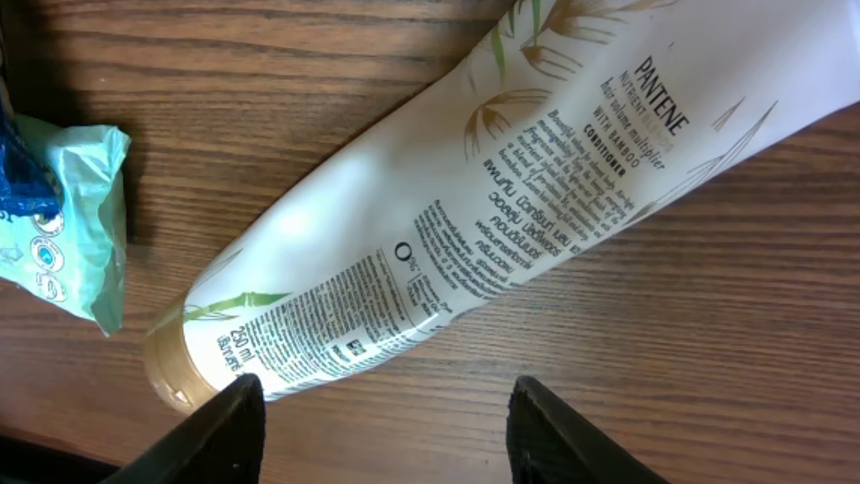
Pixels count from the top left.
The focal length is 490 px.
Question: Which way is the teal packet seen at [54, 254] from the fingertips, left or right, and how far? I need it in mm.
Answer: 120mm to the left

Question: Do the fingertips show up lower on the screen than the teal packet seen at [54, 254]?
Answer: yes

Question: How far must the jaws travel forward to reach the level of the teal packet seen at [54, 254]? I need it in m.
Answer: 0.083m

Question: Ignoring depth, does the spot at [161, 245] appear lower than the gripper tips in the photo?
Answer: no

